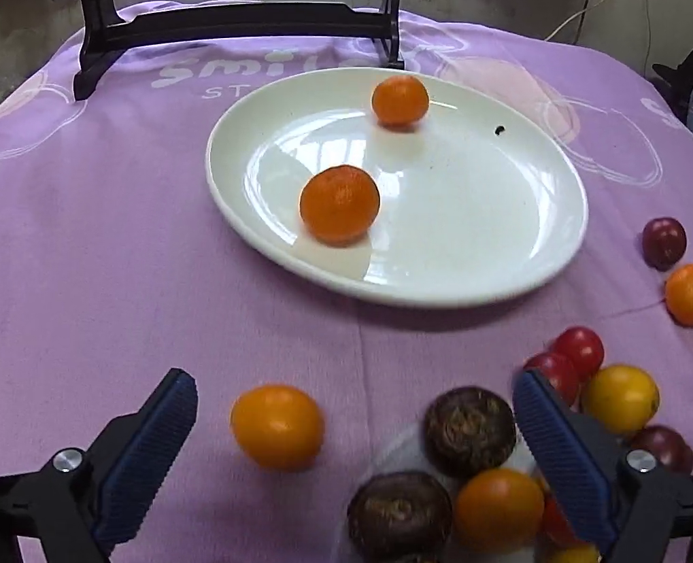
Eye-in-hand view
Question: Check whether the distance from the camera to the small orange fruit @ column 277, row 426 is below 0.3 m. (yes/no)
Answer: Yes.

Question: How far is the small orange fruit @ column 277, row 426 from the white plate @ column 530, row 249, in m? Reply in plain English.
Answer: I get 0.185 m.

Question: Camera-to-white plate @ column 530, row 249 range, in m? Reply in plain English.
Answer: The camera is 0.243 m from the white plate @ column 530, row 249.

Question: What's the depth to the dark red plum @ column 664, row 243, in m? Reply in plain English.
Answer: Roughly 0.241 m.

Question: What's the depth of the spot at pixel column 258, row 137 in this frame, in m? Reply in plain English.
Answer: Estimated at 0.288 m.

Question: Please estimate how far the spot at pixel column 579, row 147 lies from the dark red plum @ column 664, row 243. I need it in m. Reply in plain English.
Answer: approx 0.137 m

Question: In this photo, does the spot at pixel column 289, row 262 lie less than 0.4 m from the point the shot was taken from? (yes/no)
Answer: Yes.

